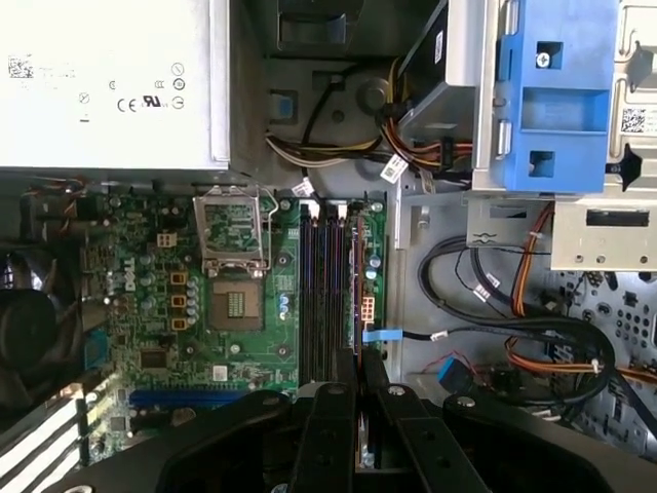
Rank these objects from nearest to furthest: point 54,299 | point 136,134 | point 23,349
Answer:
point 136,134 < point 23,349 < point 54,299

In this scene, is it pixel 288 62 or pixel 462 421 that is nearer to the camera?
pixel 462 421

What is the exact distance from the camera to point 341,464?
3.16 inches

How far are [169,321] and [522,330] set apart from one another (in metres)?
0.279

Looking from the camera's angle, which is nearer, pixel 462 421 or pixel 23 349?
pixel 462 421

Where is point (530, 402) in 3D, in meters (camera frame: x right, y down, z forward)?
(0.139, 0.104, 0.278)

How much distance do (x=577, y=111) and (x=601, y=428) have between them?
238 mm

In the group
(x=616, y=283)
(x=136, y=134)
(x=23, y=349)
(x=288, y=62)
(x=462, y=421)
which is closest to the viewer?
(x=462, y=421)

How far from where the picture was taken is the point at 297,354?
33.5cm

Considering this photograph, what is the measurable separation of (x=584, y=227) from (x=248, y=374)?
0.263 m

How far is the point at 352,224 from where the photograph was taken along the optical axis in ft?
1.056

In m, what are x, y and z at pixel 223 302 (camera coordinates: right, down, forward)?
(-0.085, 0.041, 0.324)

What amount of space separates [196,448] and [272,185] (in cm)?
25.7

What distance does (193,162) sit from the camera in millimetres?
174

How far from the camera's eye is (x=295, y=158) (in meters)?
0.308

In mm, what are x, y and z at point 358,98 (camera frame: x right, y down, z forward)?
(23, -121, 320)

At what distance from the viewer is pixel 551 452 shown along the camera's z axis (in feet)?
0.284

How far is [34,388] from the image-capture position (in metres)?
0.229

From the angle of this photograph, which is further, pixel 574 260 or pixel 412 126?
pixel 412 126

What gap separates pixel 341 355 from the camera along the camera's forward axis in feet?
0.533

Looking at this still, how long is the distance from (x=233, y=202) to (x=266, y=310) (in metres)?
0.091

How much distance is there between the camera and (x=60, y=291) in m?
0.251

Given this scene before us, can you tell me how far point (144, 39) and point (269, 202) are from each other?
160 millimetres
